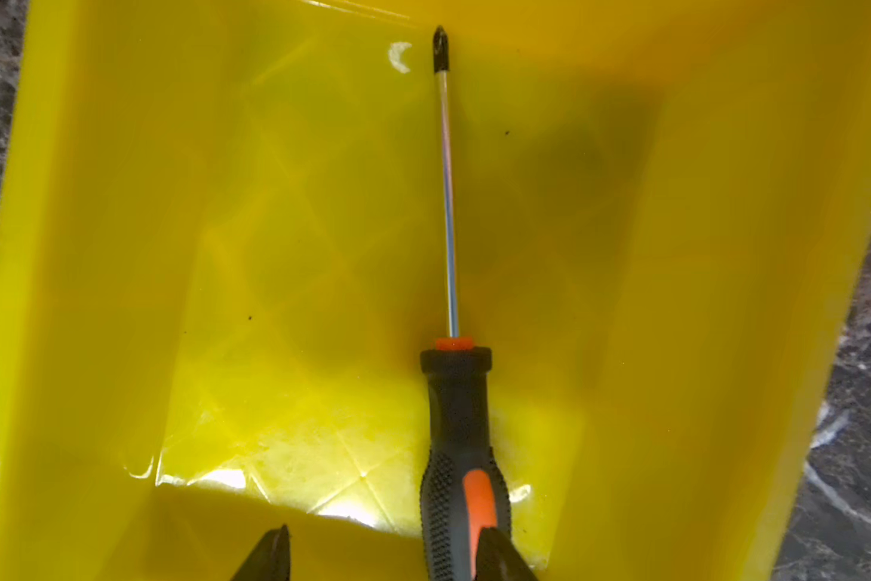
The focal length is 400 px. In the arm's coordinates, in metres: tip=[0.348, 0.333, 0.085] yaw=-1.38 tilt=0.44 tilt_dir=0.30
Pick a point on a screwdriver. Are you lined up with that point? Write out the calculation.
Screwdriver: pixel (457, 421)
Going straight down, the gripper lands at: (383, 453)
Offset right in the picture ≈ 0.025 m
Offset up in the picture ≈ 0.018 m
Picture right, in the arm's axes = (cos(yaw), sin(yaw)) = (cos(-1.38), sin(-1.38)) = (0.190, -0.982)
Picture up, in the arm's axes = (-sin(yaw), cos(yaw)) = (0.982, 0.190)
Move = offset right × picture right + offset up × picture up = 0.025 × (0.190, -0.982) + 0.018 × (0.982, 0.190) = (0.022, -0.021) m
Goal = tip + move = (0.348, 0.333) + (0.022, -0.021) = (0.370, 0.312) m
Distance to move = √(0.022² + (-0.021)²) = 0.030 m
Lined up (within 0.02 m)? 0.030 ≥ 0.02, so no
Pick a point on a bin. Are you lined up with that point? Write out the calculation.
Bin: pixel (91, 260)
Going straight down, the gripper lands at: (383, 453)
Offset right in the picture ≈ -0.064 m
Offset up in the picture ≈ 0.063 m
Picture right, in the arm's axes = (cos(yaw), sin(yaw)) = (cos(-1.38), sin(-1.38)) = (0.190, -0.982)
Picture up, in the arm's axes = (-sin(yaw), cos(yaw)) = (0.982, 0.190)
Move = offset right × picture right + offset up × picture up = -0.064 × (0.190, -0.982) + 0.063 × (0.982, 0.190) = (0.050, 0.075) m
Goal = tip + move = (0.348, 0.333) + (0.050, 0.075) = (0.398, 0.408) m
Distance to move = √(0.050² + 0.075²) = 0.090 m
Lined up (within 0.02 m)? 0.090 ≥ 0.02, so no
